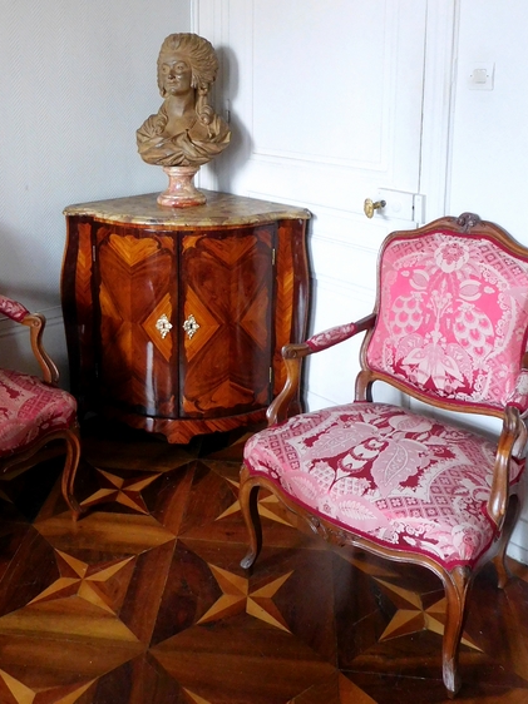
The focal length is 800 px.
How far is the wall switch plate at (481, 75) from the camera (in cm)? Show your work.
Opposite edges: (481, 63), (481, 90)
Real size ~ 6.5 cm
Size in the image = 90 - 63 = 27 px
Distance from the camera = focal length * real size / size in the image = 800 * 6.5 / 27 = 192.6 cm
